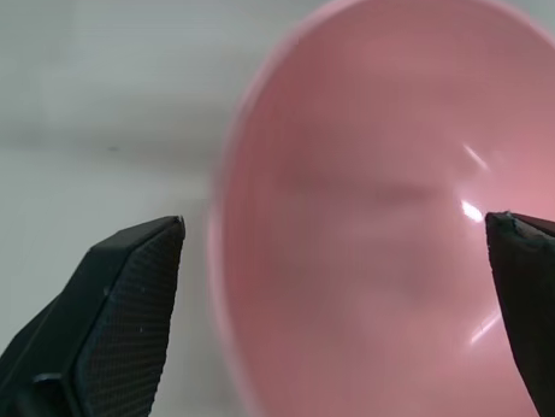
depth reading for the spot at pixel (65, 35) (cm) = 13.5
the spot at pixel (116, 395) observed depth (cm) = 6.9
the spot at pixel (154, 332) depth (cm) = 8.7
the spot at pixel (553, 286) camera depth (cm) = 7.3
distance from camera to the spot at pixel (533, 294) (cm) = 7.9
